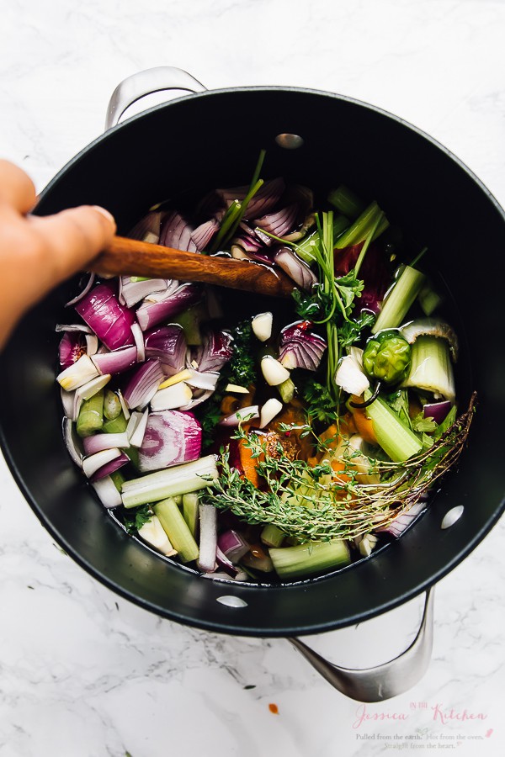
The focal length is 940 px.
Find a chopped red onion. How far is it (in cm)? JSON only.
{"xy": [207, 537], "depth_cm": 61.3}
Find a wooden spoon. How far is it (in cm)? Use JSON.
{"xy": [189, 267], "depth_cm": 51.2}
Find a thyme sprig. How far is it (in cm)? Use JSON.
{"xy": [333, 494], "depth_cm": 58.8}
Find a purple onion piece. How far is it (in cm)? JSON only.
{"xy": [107, 316], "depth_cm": 60.3}
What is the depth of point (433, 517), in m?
0.61
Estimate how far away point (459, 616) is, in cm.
63.6
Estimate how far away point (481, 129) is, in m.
0.64
